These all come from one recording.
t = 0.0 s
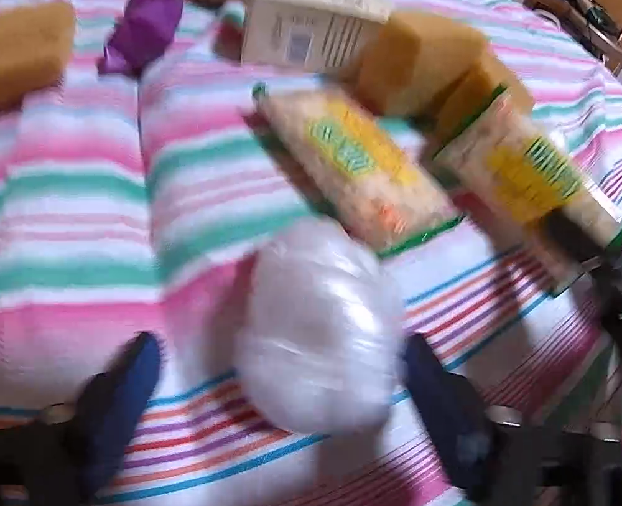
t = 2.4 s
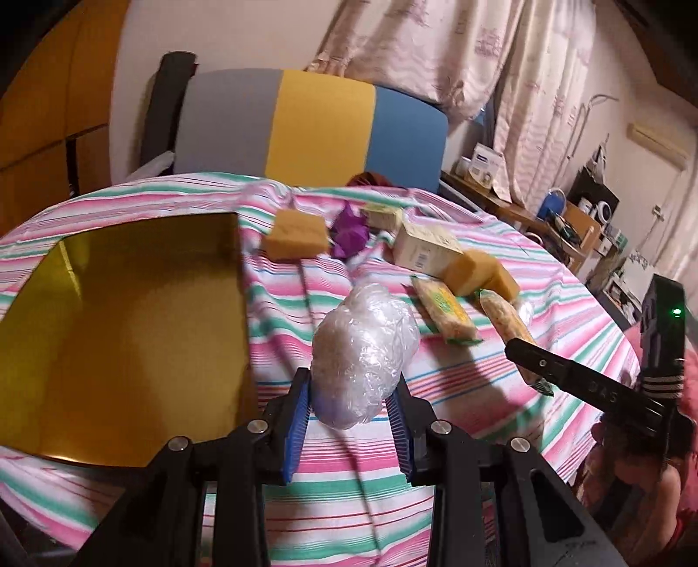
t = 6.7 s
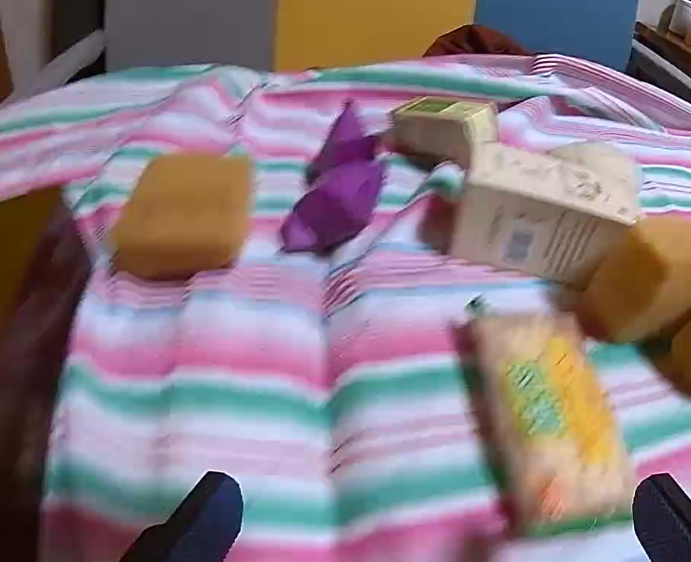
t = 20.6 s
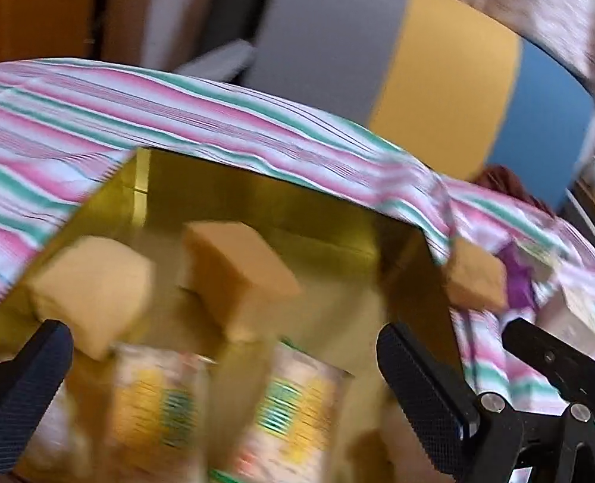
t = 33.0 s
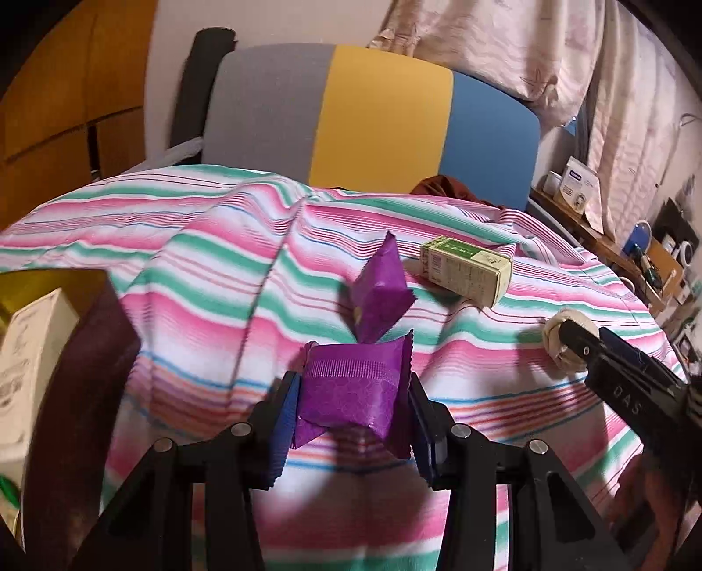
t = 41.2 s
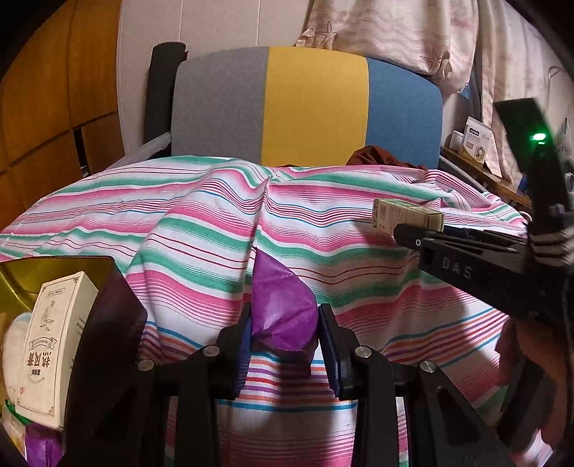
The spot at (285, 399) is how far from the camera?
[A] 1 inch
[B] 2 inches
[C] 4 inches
C

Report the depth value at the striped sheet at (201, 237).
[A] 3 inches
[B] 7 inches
B

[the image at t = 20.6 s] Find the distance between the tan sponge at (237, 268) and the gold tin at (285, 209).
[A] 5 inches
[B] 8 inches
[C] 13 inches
A

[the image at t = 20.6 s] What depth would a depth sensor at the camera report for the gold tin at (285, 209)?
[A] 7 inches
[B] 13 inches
B

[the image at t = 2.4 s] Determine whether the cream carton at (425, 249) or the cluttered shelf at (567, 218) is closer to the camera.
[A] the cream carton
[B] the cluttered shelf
A

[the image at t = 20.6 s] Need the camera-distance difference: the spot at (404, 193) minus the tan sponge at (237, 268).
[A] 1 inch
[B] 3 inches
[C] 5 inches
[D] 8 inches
D

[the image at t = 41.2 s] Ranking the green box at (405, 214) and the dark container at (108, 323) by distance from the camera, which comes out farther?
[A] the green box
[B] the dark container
A

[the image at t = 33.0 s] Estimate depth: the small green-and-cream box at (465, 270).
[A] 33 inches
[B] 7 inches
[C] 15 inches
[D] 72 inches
B

